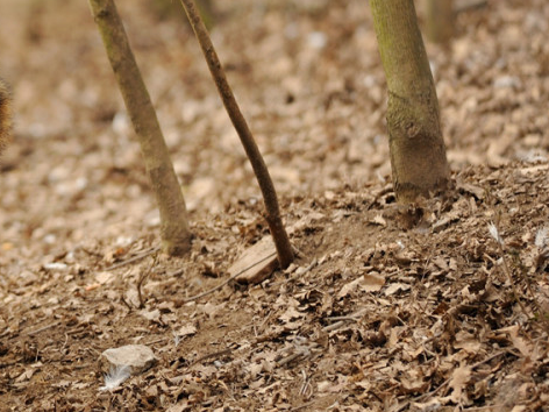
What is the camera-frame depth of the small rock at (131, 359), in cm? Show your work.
Edge pixels: (100, 359), (156, 359)
Physical size across the line of sight ≈ 28.1 cm
Size in pixels = 156 − 100 = 56 px
Focal length ≈ 2020 px
Depth = focal length × physical size ÷ size in pixels = 2020 × 28.1 ÷ 56 = 1013.6 cm
